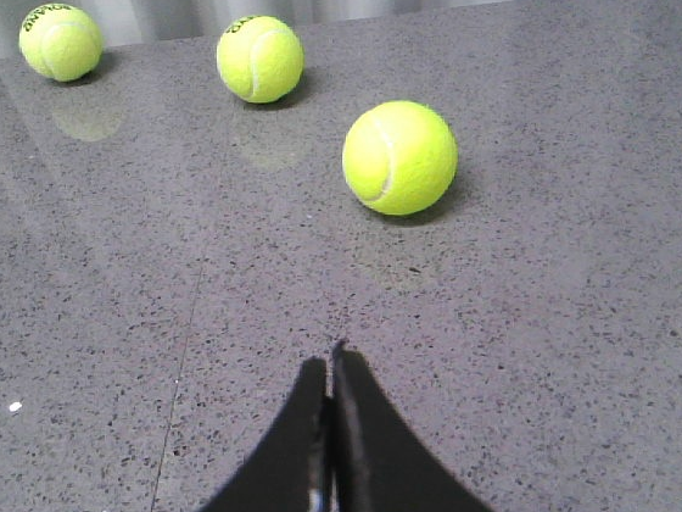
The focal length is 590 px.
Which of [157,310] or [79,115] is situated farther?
[79,115]

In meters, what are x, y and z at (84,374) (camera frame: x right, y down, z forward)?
(-0.128, 0.059, 0.299)

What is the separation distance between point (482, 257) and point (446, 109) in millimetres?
172

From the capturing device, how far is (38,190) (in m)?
0.43

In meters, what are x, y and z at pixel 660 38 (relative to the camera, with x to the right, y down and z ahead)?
(0.275, -0.187, 0.517)

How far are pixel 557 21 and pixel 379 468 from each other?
22.96 inches

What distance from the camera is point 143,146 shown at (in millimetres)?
464

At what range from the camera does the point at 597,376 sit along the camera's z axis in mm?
273

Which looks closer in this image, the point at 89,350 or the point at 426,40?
the point at 89,350

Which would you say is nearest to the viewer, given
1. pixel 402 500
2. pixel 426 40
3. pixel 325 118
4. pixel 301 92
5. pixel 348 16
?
pixel 402 500

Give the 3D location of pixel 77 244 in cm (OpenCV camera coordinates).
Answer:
(-16.8, -0.7, 37.8)

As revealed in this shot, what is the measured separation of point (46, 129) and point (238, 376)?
33.3 cm

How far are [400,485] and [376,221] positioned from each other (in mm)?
300

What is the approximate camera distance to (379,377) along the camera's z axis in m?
0.28

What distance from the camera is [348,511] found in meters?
0.09

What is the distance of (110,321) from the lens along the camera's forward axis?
0.33 m

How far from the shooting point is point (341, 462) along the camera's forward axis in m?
0.10

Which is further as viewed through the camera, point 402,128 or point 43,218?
point 43,218

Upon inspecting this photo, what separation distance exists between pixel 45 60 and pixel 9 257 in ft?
0.78

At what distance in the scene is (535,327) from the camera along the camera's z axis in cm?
29.6

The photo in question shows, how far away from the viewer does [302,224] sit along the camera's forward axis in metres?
0.37

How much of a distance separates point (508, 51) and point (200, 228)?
1.059 ft

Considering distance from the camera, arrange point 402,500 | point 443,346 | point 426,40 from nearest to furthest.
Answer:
point 402,500, point 443,346, point 426,40
